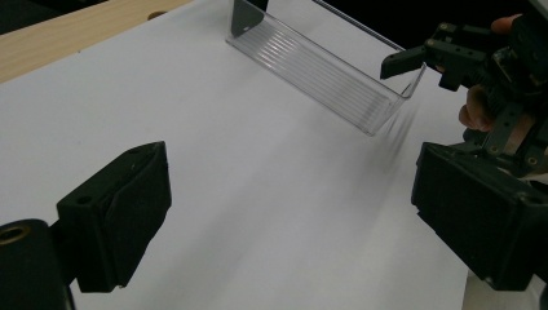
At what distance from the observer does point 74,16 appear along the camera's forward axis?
0.391 metres

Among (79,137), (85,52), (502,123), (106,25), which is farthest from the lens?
(106,25)

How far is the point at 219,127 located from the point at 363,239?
0.197 meters

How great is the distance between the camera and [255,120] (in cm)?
33.9

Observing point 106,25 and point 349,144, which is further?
point 106,25

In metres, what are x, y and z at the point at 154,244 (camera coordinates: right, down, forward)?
(-0.101, 0.076, 0.236)

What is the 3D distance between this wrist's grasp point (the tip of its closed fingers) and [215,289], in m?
0.164

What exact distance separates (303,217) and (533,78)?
0.216m

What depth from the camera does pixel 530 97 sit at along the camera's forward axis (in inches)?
8.05

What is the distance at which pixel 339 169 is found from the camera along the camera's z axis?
32.8 centimetres

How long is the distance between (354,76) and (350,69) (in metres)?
0.013

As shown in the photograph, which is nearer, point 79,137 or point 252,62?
point 79,137

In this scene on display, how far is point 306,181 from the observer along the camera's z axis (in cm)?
30.8

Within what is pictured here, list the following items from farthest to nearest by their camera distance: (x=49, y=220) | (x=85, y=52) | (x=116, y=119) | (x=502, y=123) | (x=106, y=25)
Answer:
(x=106, y=25) → (x=85, y=52) → (x=116, y=119) → (x=49, y=220) → (x=502, y=123)

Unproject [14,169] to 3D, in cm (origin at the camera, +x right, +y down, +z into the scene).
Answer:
(-22.6, 1.3, 24.2)

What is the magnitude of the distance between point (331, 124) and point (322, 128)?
16mm

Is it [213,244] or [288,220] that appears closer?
[213,244]

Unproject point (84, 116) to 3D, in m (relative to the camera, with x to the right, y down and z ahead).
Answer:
(-0.195, -0.040, 0.286)

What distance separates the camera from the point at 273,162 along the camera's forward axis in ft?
1.024

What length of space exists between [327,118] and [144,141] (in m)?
0.223

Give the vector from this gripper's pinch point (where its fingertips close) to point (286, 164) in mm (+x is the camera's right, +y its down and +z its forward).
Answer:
(4, 3, 200)

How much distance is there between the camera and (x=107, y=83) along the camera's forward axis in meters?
0.316

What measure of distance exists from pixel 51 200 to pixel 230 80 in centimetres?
23.0

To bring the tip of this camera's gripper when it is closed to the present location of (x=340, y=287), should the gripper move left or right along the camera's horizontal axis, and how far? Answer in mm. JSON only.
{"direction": "right", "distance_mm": 51}

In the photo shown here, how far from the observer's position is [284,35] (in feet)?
1.148

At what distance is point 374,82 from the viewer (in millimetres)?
317

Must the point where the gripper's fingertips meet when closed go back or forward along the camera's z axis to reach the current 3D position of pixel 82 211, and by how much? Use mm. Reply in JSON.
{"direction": "back", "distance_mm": 53}
